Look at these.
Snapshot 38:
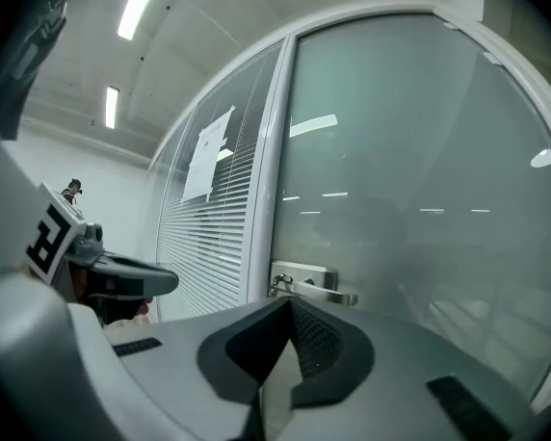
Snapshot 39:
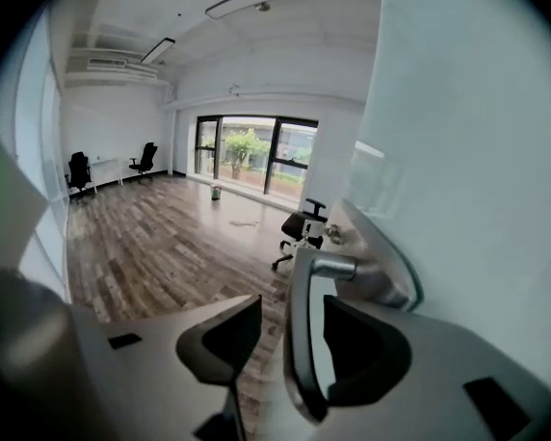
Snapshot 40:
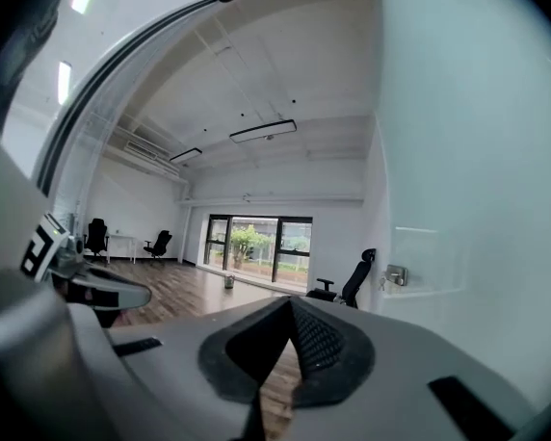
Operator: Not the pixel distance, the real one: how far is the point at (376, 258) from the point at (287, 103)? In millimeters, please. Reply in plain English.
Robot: That's roughly 2740mm.
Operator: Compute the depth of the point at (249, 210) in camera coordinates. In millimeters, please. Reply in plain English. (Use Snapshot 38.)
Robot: It's roughly 395mm from the lens.
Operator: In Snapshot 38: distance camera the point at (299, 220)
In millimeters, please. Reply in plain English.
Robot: It's roughly 356mm from the lens.
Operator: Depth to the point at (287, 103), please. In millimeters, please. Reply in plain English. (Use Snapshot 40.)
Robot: The camera is 2118mm from the point at (287, 103).
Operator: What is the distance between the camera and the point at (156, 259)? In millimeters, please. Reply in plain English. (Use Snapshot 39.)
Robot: 1268mm or so.
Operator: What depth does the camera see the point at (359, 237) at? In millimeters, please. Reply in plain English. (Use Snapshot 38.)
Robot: 266mm or so.
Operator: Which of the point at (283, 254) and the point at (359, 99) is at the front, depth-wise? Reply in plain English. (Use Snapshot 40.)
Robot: The point at (359, 99) is the nearer one.
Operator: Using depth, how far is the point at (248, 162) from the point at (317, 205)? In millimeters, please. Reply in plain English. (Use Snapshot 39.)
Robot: Roughly 2522mm.
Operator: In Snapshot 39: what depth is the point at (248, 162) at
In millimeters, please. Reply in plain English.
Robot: It's about 3479mm away.
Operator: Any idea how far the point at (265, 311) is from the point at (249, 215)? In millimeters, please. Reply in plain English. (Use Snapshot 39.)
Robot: That's roughly 1754mm.
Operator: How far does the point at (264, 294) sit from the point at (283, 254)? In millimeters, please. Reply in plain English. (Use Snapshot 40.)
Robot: Close to 1141mm.
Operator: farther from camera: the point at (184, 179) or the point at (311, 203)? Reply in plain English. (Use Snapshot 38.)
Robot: The point at (184, 179) is further.
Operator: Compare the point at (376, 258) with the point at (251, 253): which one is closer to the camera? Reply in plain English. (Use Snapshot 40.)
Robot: The point at (376, 258), it seems.
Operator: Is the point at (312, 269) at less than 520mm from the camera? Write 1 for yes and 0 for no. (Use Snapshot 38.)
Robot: 1
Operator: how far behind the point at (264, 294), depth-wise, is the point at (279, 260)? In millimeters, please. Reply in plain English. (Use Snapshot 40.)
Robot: Just about 810mm.
